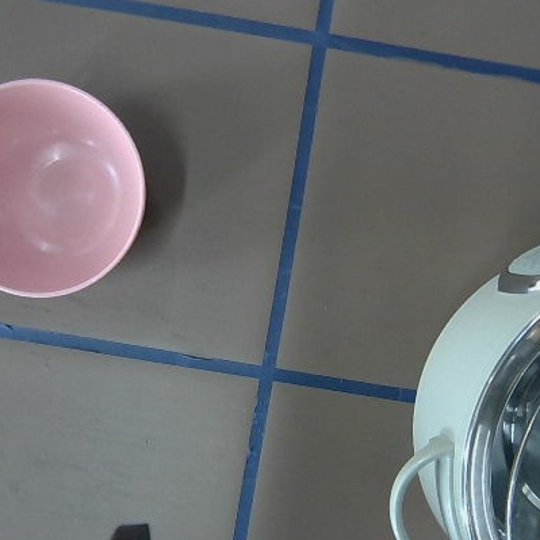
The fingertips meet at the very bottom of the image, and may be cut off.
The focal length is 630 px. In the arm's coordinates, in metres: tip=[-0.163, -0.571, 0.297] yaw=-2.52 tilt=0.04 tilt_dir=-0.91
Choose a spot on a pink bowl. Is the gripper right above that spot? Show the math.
Pink bowl: pixel (37, 173)
Where the gripper would land: (307, 362)
Gap right in the image ≈ -0.185 m
Gap up in the image ≈ 0.136 m
Image right, in the arm's axes = (cos(yaw), sin(yaw)) = (cos(-2.52), sin(-2.52)) = (-0.813, -0.582)
Image up, in the arm's axes = (-sin(yaw), cos(yaw)) = (0.582, -0.813)
Move = gap right * image right + gap up * image up = -0.185 * (-0.813, -0.582) + 0.136 * (0.582, -0.813) = (0.230, -0.003) m
New position = tip + move = (-0.163, -0.571) + (0.230, -0.003) = (0.067, -0.574) m
Length of the move = sqrt(0.230^2 + (-0.003)^2) = 0.230 m
Lined up (within 0.02 m)? 0.230 >= 0.02, so no
